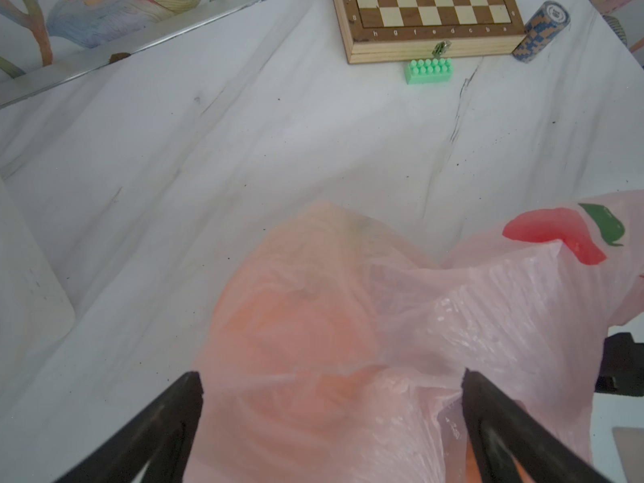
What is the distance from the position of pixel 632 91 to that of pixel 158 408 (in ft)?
2.132

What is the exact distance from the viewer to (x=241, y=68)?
311mm

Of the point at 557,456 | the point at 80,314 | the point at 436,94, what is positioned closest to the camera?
the point at 557,456

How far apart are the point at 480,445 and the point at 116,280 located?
296 mm

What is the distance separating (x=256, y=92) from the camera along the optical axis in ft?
1.009

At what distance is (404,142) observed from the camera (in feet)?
1.049

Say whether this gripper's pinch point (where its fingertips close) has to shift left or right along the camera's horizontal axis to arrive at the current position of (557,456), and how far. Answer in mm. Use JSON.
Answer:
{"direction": "right", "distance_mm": 49}

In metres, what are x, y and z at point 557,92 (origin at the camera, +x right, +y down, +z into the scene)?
(0.333, -0.198, 0.364)

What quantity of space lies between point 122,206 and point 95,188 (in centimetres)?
3.0

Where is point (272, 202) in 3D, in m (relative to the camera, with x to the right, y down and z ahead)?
(-0.052, -0.039, 0.288)

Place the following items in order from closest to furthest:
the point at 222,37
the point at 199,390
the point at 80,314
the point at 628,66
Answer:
the point at 199,390, the point at 80,314, the point at 222,37, the point at 628,66

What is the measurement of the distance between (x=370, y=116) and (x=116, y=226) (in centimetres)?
28.9

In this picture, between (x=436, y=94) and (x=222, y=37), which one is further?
(x=436, y=94)

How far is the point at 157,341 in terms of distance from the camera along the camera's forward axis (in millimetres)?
254

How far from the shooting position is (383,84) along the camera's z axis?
33.0 centimetres

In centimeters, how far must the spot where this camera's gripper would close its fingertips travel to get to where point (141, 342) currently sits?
23.0

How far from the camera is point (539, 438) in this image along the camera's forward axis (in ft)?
0.210

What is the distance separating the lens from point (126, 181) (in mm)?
274

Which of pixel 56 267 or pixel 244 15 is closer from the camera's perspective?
pixel 56 267

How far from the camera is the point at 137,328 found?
0.254 m

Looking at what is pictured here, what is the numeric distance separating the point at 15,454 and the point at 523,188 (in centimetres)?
55.4

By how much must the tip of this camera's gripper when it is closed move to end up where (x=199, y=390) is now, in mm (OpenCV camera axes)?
(-47, 0, 1)

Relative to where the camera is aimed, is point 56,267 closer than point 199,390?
No

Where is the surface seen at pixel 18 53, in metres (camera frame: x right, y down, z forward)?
(-0.311, -0.182, 0.287)

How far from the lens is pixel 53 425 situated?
23.5 centimetres

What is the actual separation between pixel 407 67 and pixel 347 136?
0.391 ft

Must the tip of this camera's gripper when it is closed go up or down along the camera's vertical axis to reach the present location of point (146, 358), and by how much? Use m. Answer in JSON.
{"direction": "down", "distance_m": 0.049}
